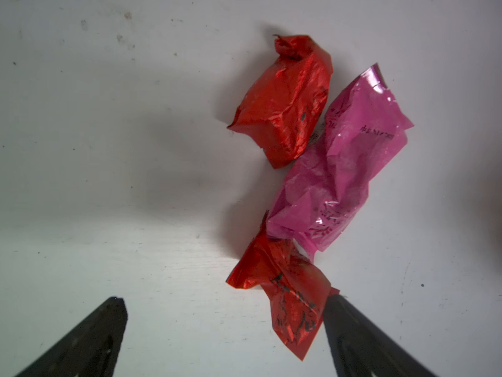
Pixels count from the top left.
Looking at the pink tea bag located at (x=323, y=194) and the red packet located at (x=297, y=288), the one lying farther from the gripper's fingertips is the pink tea bag.
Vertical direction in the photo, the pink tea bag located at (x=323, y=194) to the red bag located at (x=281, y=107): up.
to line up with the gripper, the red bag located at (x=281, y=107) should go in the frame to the left.
